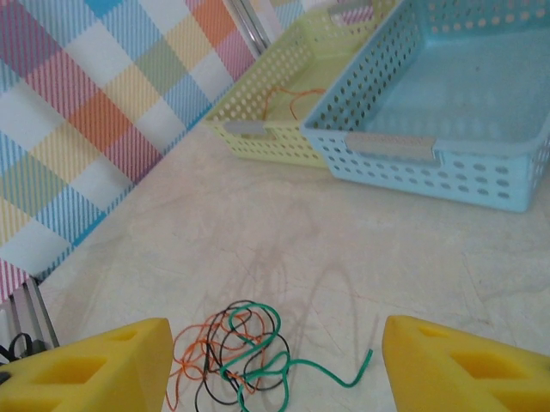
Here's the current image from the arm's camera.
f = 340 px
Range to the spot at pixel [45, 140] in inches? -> 24.1 inches
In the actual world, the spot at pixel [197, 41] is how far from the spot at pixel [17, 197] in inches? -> 19.1 inches
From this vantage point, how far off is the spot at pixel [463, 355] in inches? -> 2.7 inches
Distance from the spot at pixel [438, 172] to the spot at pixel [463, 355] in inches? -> 9.5 inches
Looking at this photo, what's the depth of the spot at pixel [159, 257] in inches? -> 18.8 inches
